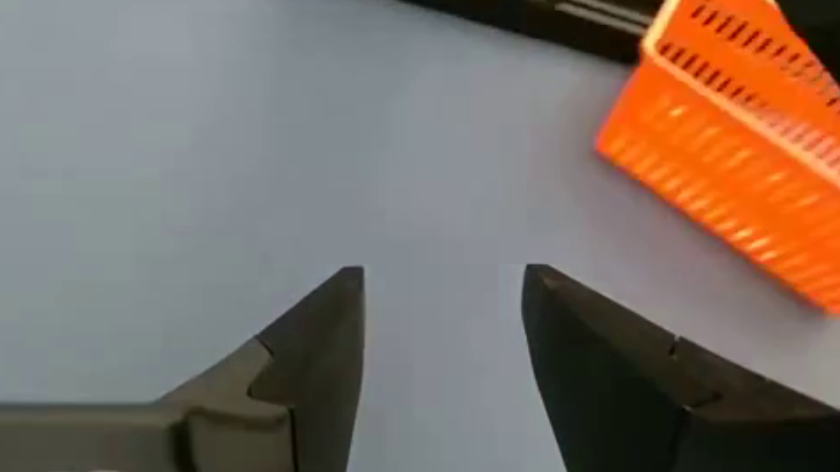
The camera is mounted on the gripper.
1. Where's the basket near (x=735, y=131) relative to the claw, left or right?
right
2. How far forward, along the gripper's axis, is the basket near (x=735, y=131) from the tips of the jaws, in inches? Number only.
4.3
